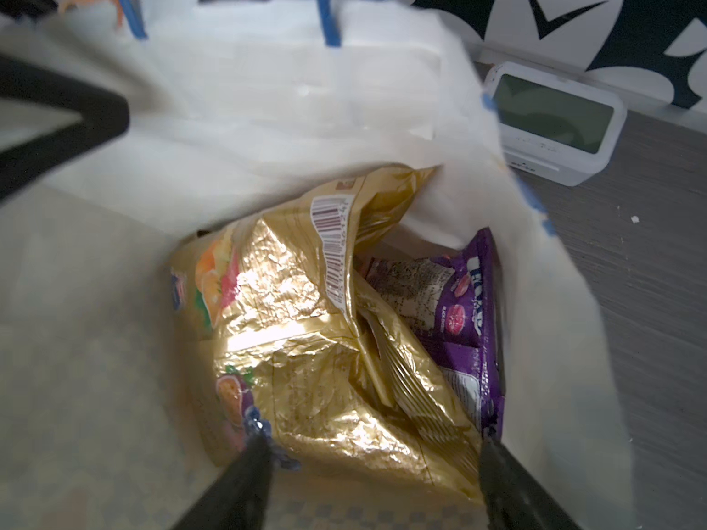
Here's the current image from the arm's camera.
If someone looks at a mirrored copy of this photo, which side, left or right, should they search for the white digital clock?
Left.

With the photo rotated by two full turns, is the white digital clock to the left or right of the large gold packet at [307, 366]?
Right.

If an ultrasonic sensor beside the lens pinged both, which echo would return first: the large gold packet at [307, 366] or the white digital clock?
The large gold packet.

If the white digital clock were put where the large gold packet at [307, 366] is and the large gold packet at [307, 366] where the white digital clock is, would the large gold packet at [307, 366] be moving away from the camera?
Yes.

